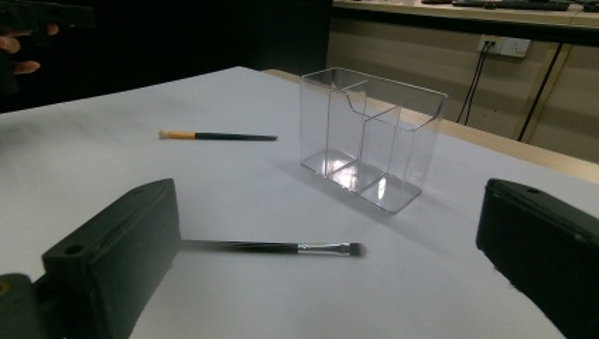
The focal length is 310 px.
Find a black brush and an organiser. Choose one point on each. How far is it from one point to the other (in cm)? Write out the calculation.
Black brush: at (283, 247), depth ≈ 24.1 cm
Organiser: at (369, 136), depth ≈ 26.2 cm
Offset in the image plane ≈ 11.5 cm
Depth offset = 26.2 - 24.1 = 2.1 cm
Straight-line distance = √(offset in the image plane² + depth offset²) = √(11.5² + 2.1²) = 11.7 cm
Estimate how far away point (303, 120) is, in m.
0.323
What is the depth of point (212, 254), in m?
0.239
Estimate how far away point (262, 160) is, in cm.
36.2
